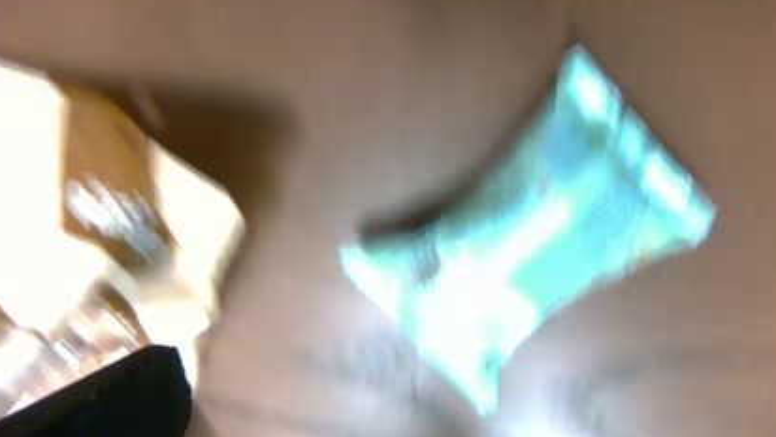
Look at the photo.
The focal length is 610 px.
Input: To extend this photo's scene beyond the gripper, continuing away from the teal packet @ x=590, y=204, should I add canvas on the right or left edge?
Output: Left.
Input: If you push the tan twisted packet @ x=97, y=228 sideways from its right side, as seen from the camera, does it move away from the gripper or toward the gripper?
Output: Away from the gripper.
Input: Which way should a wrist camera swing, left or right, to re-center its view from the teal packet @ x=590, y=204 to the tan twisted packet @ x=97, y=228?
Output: Left.
